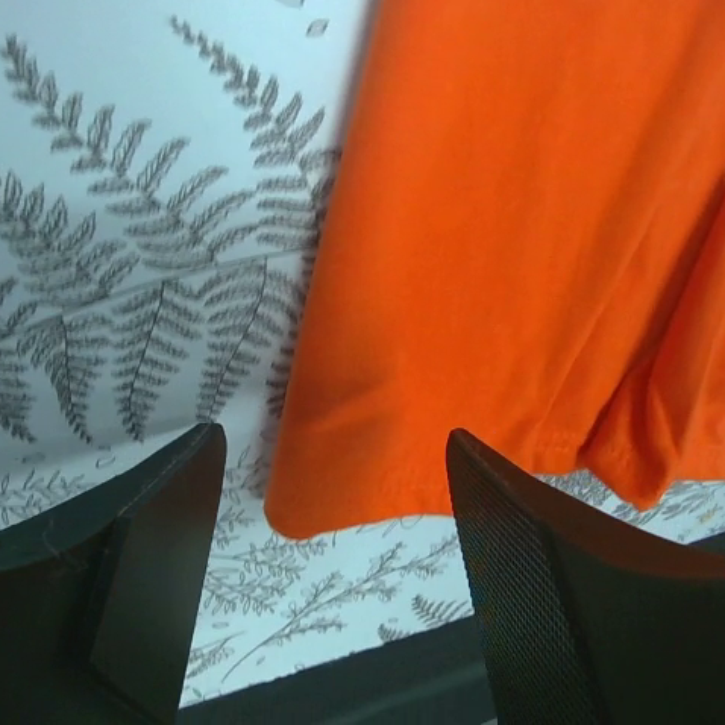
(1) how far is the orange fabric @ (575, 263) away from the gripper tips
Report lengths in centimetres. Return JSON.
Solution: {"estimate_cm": 8.9}
